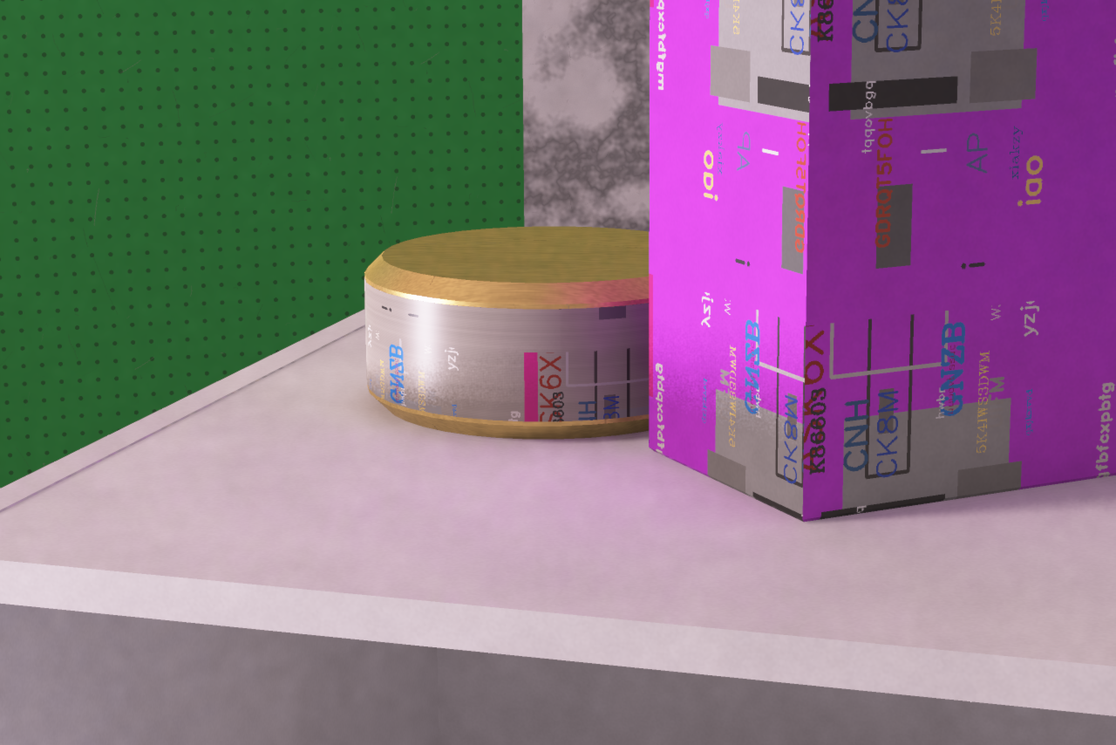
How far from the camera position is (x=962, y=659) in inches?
15.34

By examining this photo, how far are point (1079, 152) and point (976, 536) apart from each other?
0.267 ft

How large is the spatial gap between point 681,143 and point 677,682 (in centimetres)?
25.1

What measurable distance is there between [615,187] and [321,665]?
2.063m

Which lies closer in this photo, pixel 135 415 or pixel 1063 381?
pixel 1063 381

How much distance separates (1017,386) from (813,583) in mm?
78

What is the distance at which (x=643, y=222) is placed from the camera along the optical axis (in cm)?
268.2

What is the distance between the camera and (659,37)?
494 millimetres

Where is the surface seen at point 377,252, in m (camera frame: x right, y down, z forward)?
(-0.241, -0.160, 3.195)

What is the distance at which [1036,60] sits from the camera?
46.5cm

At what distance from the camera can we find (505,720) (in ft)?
2.360

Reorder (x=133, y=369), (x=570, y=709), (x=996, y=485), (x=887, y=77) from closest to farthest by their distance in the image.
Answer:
(x=887, y=77) < (x=996, y=485) < (x=570, y=709) < (x=133, y=369)

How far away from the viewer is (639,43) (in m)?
2.638

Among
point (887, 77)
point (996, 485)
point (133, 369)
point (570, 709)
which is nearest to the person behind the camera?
point (887, 77)

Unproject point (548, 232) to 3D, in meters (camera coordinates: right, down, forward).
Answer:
(-0.002, -0.034, 0.586)

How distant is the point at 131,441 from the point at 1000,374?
0.189 meters

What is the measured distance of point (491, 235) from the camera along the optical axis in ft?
1.911

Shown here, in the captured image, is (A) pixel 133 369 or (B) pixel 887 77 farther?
(A) pixel 133 369

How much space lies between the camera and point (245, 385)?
579 mm

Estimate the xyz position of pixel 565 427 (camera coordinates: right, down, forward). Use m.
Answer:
(0.002, 0.012, 0.523)

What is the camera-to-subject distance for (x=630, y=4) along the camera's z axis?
263.0cm

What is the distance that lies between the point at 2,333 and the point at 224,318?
0.942 ft
